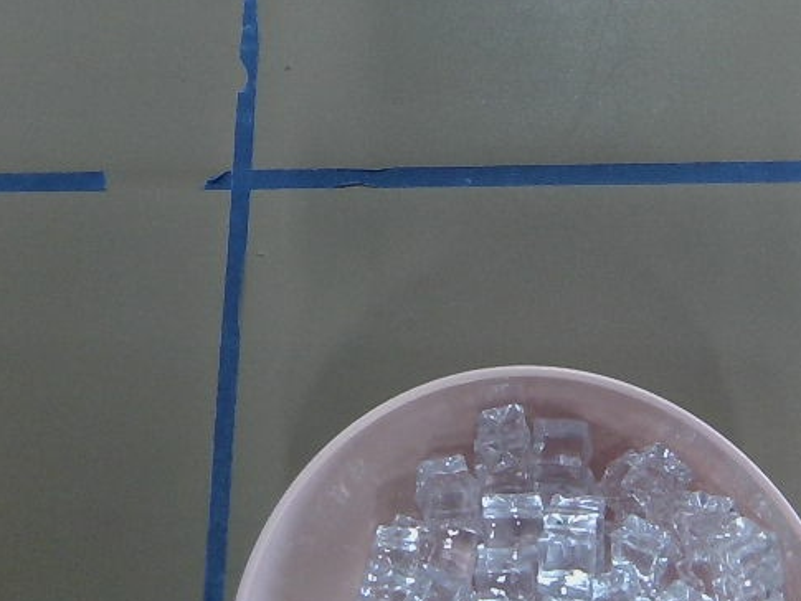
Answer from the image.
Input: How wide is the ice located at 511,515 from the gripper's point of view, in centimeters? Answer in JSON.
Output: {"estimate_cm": 2.4}
